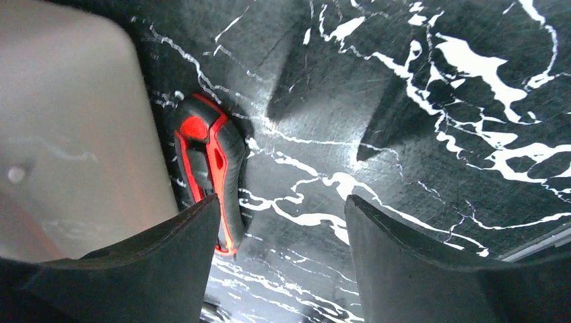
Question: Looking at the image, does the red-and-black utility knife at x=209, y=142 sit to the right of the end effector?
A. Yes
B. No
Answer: B

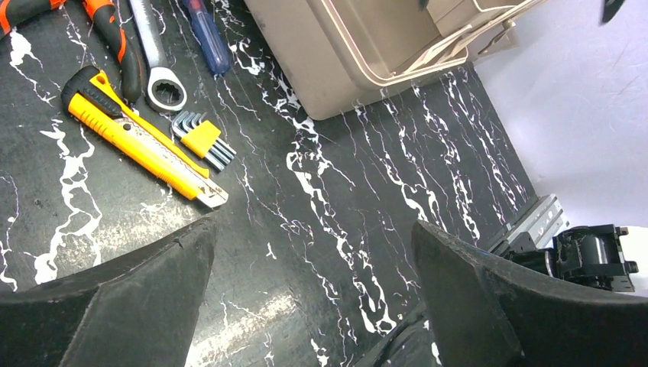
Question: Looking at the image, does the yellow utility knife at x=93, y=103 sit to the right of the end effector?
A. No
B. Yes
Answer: A

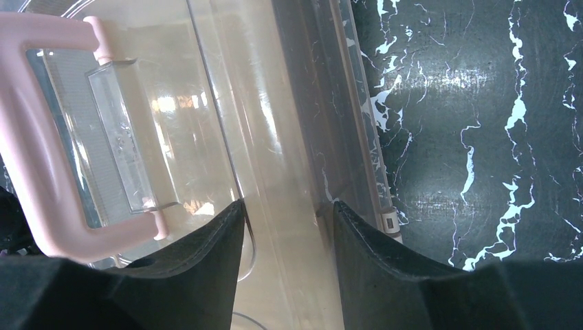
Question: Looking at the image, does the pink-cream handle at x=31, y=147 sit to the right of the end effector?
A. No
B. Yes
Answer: A

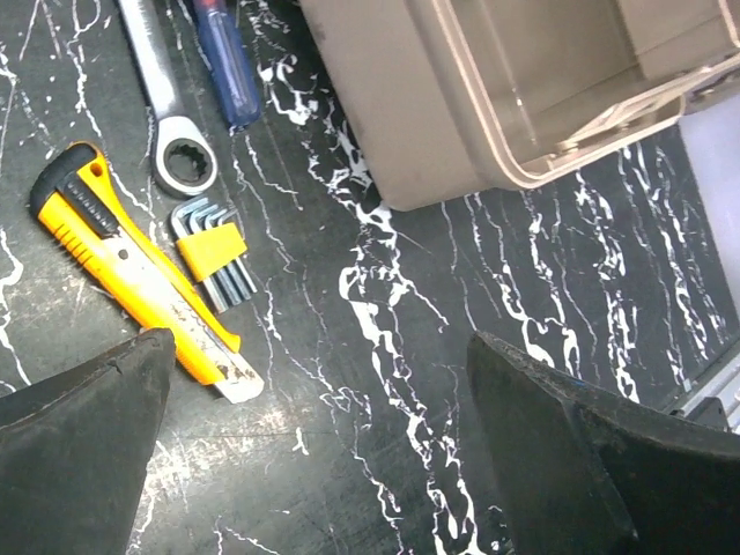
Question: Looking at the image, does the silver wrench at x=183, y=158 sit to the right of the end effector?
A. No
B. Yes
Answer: A

